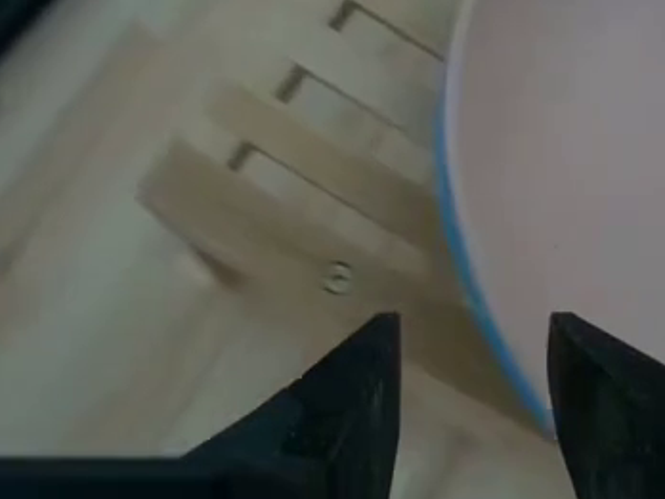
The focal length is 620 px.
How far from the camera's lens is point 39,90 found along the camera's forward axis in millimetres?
335

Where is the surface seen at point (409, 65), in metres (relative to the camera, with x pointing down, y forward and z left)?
(-0.053, 0.176, -0.023)

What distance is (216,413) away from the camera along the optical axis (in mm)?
312

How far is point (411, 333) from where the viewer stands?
0.163 metres

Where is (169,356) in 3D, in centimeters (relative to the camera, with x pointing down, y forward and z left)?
(5.2, 31.6, 7.7)

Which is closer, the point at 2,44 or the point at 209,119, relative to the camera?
the point at 209,119

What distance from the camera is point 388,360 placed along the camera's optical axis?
0.290 feet

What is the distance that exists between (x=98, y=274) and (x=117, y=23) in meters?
0.133

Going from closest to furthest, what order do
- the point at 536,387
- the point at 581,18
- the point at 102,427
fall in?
the point at 536,387 → the point at 581,18 → the point at 102,427

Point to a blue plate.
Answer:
(486, 295)

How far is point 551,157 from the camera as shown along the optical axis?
160 mm

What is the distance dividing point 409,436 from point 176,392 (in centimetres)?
11.6

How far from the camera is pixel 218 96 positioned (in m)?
0.171

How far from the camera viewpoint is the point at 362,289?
0.537 feet

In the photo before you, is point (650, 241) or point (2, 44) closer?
point (650, 241)

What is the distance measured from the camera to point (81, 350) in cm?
31.4

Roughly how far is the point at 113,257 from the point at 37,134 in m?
0.073

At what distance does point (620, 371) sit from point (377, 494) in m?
0.036
